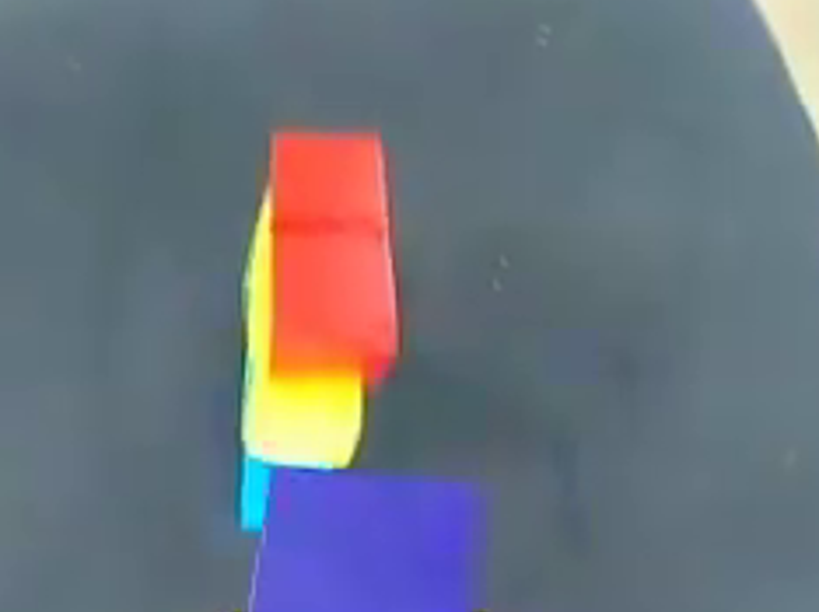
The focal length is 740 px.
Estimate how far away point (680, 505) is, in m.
0.297
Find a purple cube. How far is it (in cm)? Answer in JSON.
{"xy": [358, 578], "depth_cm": 9.6}
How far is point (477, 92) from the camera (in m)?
0.375
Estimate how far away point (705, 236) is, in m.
0.359
